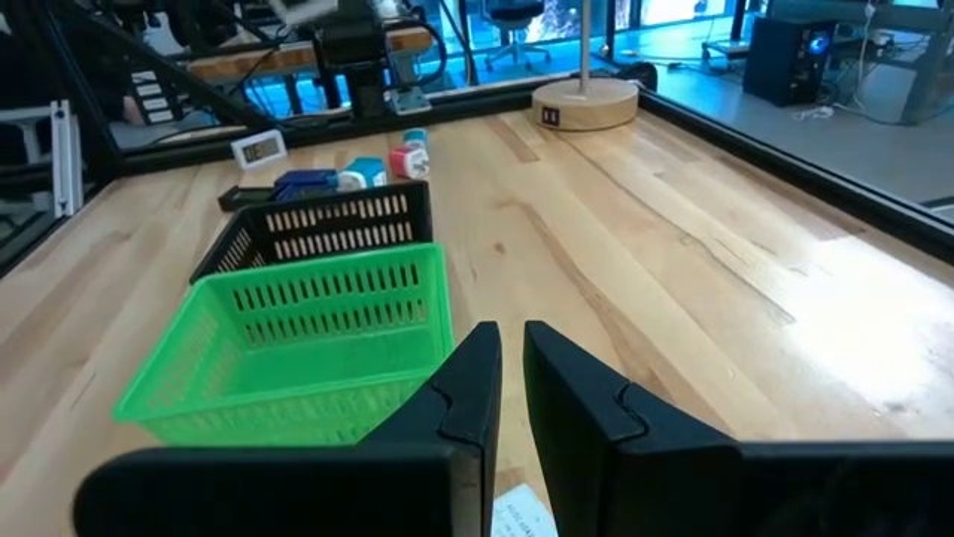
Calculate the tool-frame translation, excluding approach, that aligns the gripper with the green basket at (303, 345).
left: 12.3 centimeters and down: 10.5 centimeters

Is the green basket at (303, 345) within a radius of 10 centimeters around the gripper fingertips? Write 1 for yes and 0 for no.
0

